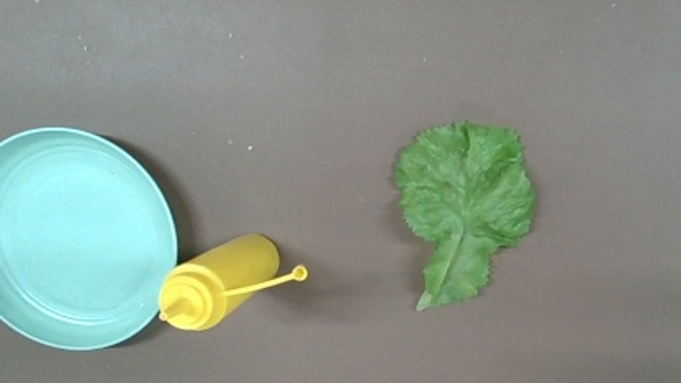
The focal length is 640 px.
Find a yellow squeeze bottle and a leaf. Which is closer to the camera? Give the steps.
Yellow squeeze bottle: pixel (207, 287), depth ~ 42.7 cm
Leaf: pixel (469, 198), depth ~ 53.9 cm
Compare the depths: 42.7 < 53.9
Closer: yellow squeeze bottle
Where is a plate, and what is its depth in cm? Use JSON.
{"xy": [64, 221], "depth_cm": 57.0}
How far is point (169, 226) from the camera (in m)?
0.547
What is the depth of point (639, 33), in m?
0.520
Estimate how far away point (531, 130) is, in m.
0.539
